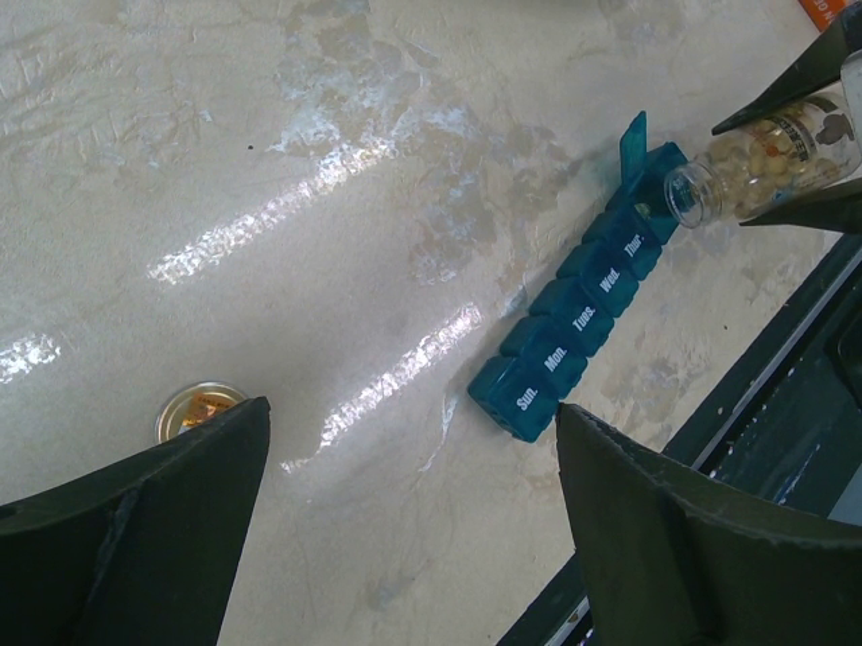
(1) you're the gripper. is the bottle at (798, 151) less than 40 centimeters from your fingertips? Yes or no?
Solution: Yes
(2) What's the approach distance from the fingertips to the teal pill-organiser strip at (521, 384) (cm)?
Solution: 7.2 centimeters
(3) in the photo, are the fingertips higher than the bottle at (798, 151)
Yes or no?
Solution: No
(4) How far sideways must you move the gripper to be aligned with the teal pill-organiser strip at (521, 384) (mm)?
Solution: Right: 49 millimeters
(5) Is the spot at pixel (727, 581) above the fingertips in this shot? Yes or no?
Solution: No
